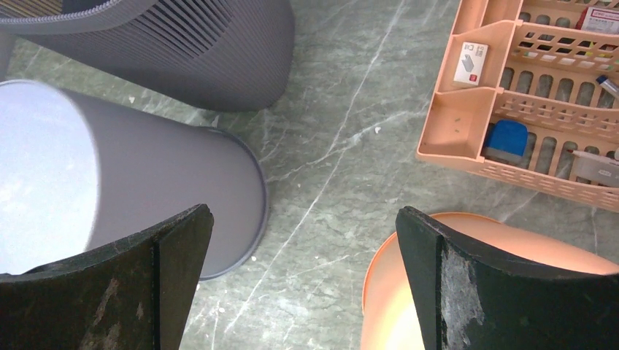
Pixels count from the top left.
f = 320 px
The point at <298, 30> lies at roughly 505 mm from the camera.
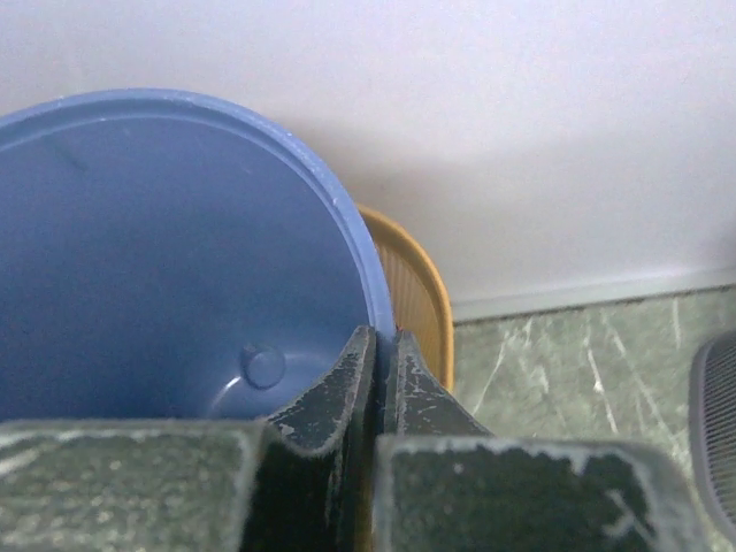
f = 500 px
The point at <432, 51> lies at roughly 291 mm from the camera.
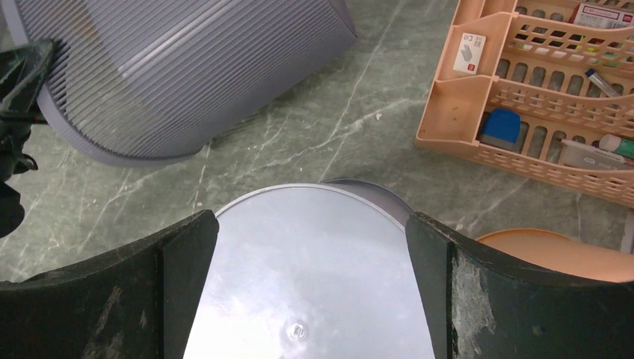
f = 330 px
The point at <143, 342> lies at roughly 90 mm from the camera.
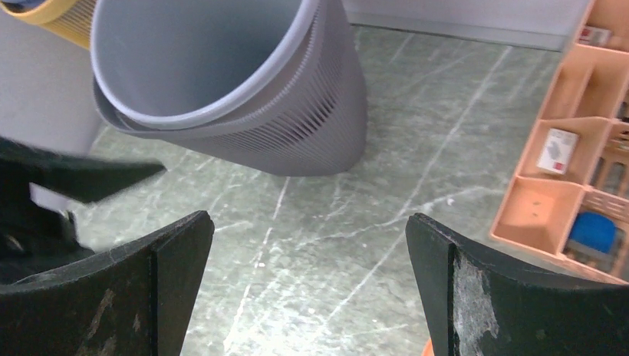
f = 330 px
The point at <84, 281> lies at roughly 72 mm from the camera.
